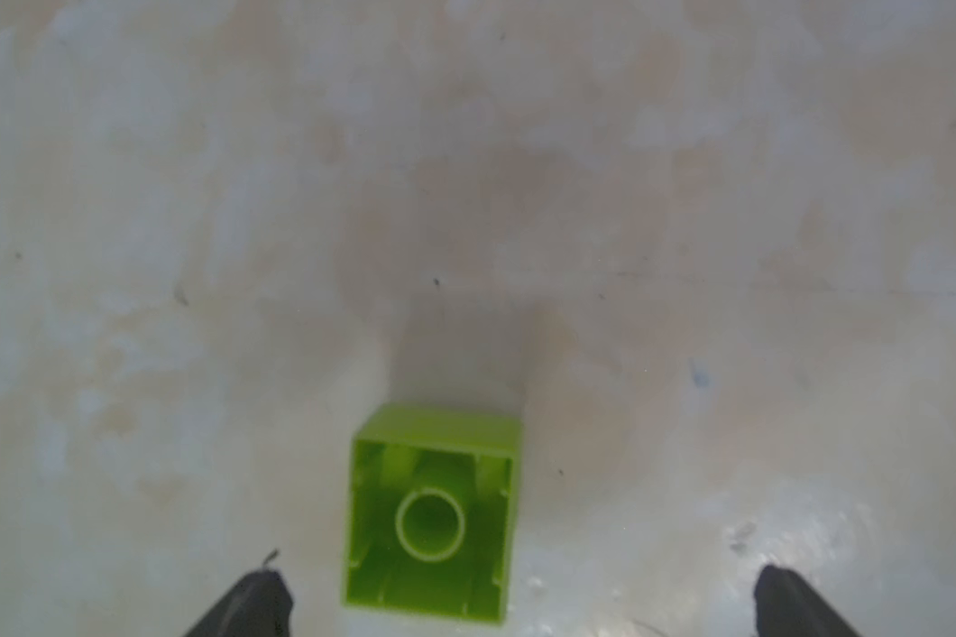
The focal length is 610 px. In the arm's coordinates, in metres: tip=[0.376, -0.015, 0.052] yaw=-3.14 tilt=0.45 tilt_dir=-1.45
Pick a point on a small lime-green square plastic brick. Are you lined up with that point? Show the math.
Small lime-green square plastic brick: pixel (430, 516)
Where the gripper would land: (536, 476)
Offset right in the image ≈ -0.020 m
Offset up in the image ≈ -0.002 m
Image right, in the arm's axes = (cos(yaw), sin(yaw)) = (cos(-3.14), sin(-3.14)) = (-1.000, -0.002)
Image up, in the arm's axes = (-sin(yaw), cos(yaw)) = (0.002, -1.000)
Move = offset right × image right + offset up × image up = -0.020 × (-1.000, -0.002) + (-0.002) × (0.002, -1.000) = (0.020, 0.002) m
New position = tip + move = (0.376, -0.015) + (0.020, 0.002) = (0.396, -0.013) m
Distance to move = √(0.020² + 0.002²) = 0.02010 m
Lined up (within 0.02 m)? 0.02010 ≥ 0.02, so no
